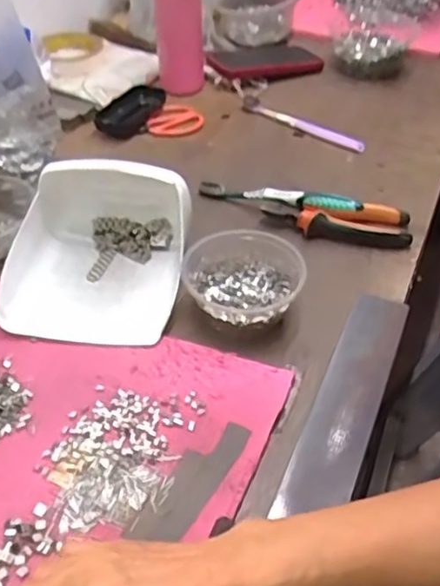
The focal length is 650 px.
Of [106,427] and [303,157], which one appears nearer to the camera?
[106,427]

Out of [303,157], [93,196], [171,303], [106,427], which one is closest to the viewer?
[106,427]

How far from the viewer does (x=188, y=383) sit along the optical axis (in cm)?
51.6

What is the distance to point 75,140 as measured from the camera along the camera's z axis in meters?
0.802

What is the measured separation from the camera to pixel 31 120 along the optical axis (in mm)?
717

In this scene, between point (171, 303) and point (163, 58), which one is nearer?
point (171, 303)

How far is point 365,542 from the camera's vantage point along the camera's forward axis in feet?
1.141

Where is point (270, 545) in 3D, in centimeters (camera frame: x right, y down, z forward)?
(2.8, 13.9, 35.2)

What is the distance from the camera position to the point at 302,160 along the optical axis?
82.6 cm

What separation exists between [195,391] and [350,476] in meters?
0.134

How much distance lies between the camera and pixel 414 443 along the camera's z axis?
3.879 feet

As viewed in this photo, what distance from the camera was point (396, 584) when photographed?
355mm

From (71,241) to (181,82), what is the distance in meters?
0.374

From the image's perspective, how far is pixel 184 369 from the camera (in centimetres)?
52.8

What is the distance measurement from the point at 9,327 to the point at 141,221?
0.184 metres

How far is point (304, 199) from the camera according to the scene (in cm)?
66.9

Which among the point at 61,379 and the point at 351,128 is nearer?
the point at 61,379

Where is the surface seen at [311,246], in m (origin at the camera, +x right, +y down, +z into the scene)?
(0.094, -0.048, 0.657)

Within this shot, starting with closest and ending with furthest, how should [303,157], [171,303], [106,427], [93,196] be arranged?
1. [106,427]
2. [171,303]
3. [93,196]
4. [303,157]

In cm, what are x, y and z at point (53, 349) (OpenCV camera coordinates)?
(-13.9, 4.7, 54.6)

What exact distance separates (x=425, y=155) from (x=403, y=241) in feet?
0.654

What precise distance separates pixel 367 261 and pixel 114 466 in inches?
12.90

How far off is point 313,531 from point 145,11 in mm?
813
